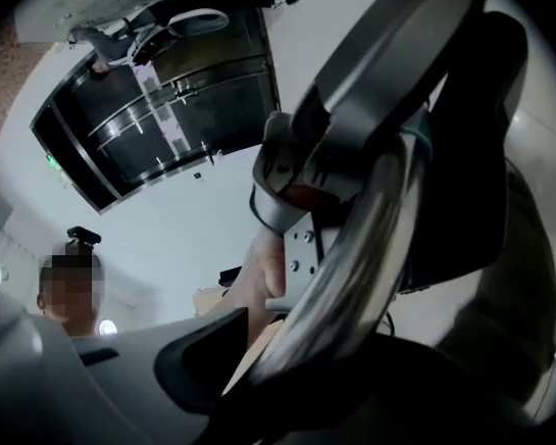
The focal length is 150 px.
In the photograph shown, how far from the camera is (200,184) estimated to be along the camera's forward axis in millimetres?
1977

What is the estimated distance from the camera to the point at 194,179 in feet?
6.338

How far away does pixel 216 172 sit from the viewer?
1994 mm

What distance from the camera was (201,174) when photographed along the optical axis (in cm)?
193.8

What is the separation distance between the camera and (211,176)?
1985 mm

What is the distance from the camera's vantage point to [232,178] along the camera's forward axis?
81.80 inches

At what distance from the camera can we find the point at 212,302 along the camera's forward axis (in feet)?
5.227

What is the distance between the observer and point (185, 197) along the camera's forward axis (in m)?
1.975

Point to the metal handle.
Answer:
(347, 273)
